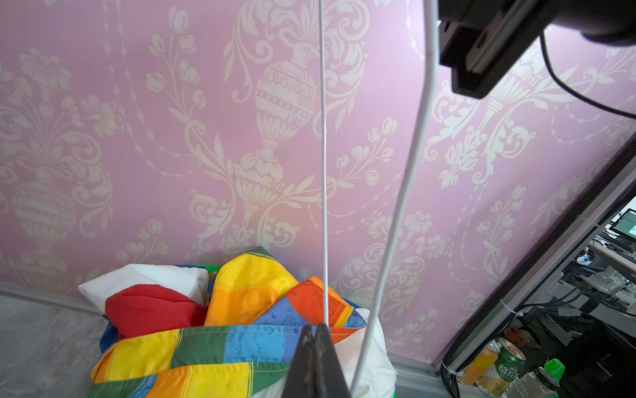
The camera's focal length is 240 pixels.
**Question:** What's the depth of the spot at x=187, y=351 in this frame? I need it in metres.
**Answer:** Around 0.231 m

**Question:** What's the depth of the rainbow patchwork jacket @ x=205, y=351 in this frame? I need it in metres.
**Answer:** Around 0.231 m

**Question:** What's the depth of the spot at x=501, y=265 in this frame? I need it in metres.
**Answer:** Around 0.480 m

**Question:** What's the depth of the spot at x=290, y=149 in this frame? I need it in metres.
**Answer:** Around 0.353 m

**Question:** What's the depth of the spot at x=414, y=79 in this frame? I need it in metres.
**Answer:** Around 0.329 m

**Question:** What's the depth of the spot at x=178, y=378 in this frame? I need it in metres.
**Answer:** Around 0.214 m

